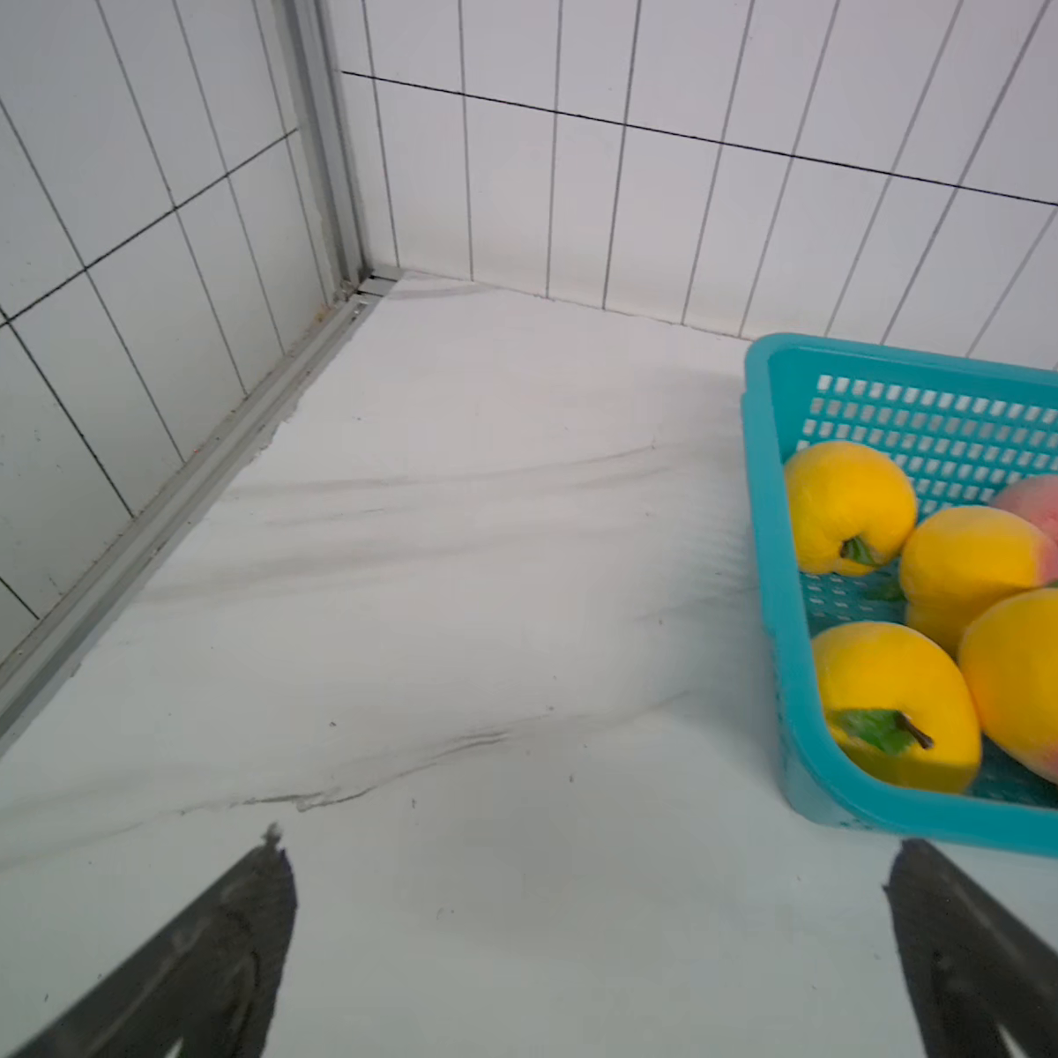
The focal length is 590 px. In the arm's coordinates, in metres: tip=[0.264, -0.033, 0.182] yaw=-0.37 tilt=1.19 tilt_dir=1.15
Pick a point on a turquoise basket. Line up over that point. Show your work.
Turquoise basket: at (975, 424)
Going straight down, the gripper lands at: (517, 990)
Offset right in the picture ≈ 0.254 m
Offset up in the picture ≈ 0.253 m
Picture right, in the arm's axes = (cos(yaw), sin(yaw)) = (cos(-0.37), sin(-0.37)) = (0.932, -0.362)
Picture up, in the arm's axes = (-sin(yaw), cos(yaw)) = (0.362, 0.932)
Move = offset right × picture right + offset up × picture up = 0.254 × (0.932, -0.362) + 0.253 × (0.362, 0.932) = (0.328, 0.144) m
Goal = tip + move = (0.264, -0.033) + (0.328, 0.144) = (0.592, 0.111) m
Distance to move = √(0.328² + 0.144²) = 0.358 m
Lined up before the move (within 0.02 m)? 0.358 ≥ 0.02, so no
